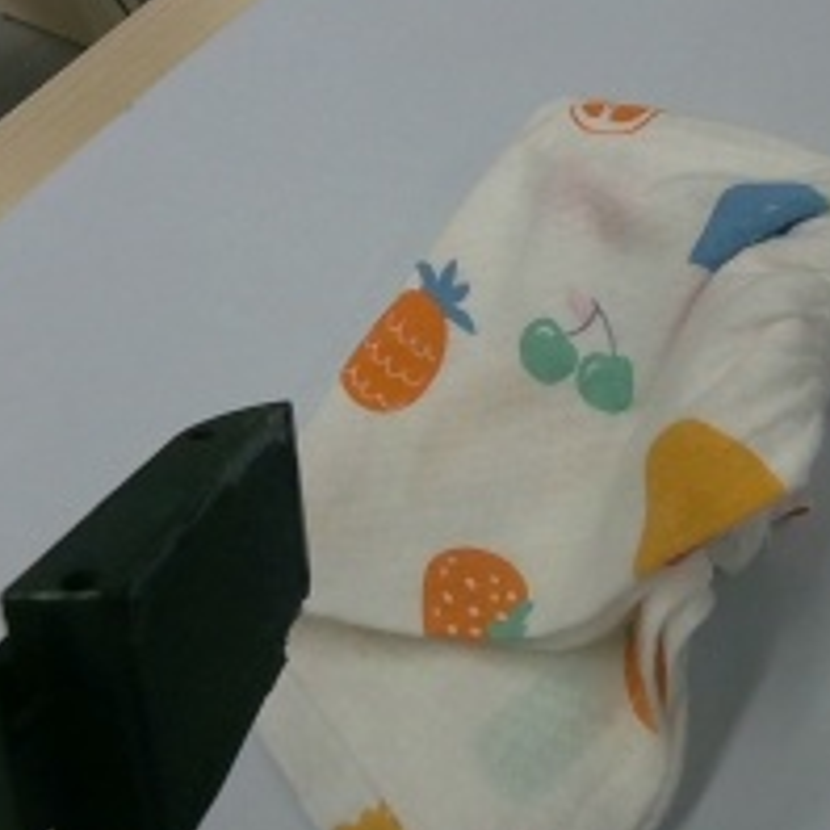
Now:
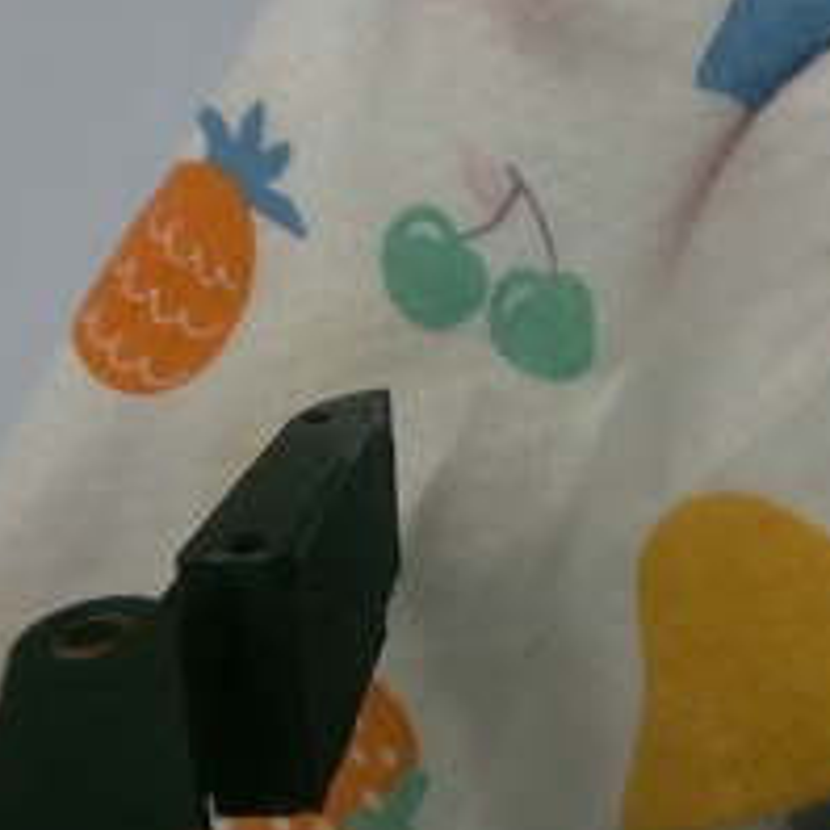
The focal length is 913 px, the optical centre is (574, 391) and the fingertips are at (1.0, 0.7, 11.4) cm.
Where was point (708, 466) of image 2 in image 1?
[679, 416]
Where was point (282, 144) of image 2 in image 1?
[465, 283]
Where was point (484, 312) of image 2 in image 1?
[574, 375]
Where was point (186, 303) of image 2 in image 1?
[405, 366]
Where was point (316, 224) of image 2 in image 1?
[482, 326]
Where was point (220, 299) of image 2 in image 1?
[424, 365]
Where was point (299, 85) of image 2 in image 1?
[476, 252]
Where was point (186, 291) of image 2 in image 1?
[406, 359]
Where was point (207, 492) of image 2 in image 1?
[416, 464]
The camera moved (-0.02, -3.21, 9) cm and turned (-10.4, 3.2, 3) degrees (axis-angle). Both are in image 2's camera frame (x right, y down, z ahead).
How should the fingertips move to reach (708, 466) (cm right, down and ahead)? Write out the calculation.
Match in image 1: (679, 416)
Lens distortion: small
With the camera's turn undone = (679, 416) rotated by (10.4, -3.2, -3) degrees = (625, 245)
Parallax in y = 245 - 466 = -221 px
Pixels from centre = 245 - 391 = -146 px
Depth = (focal length * move down - pixels from centre * move ahead) / parallax = (913 * (-3.21) - (-146) * 9) / (-221) = (-2930.73 - (-1314)) / (-221) = -1616.73 / (-221) = 7.3 cm
Right of the camera = (x - centre x) * depth / focal length = (708 - 574) * 7.3 / 913 = 1.1 cm
Down from the camera = (y - centre y) * depth / focal length = (466 - 391) * 7.3 / 913 = 0.6 cm
From the fingertips = (right, down, depth) - fingertips = (1.1, 0.6, 7.3) - (1.0, 0.7, 11.4) = (0.1, -0.1, -4.1) cm
Between the fingers? maybe
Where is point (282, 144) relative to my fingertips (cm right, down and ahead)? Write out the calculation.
Match in image 1: (465, 283)
Lens distortion: small
With the camera's turn undone = (465, 283) rotated by (10.4, -3.2, -3) degrees = (397, 115)
Parallax in x = 397 - 282 = 115 px
Pixels from centre = 397 - 574 = -177 px
Depth = (focal length * move right - pixels from centre * move ahead) / parallax = (913 * (-0.02) - (-177) * 9) / 115 = (-18.26 - (-1593)) / 115 = 1574.74 / 115 = 13.7 cm
Right of the camera = (x - centre x) * depth / focal length = (282 - 574) * 13.7 / 913 = -4.4 cm
Down from the camera = (y - centre y) * depth / focal length = (144 - 391) * 13.7 / 913 = -3.7 cm
From the fingertips = (right, down, depth) - fingertips = (-4.4, -3.7, 13.7) - (1.0, 0.7, 11.4) = (-5.4, -4.4, 2.3) cm
Between the fingers? no
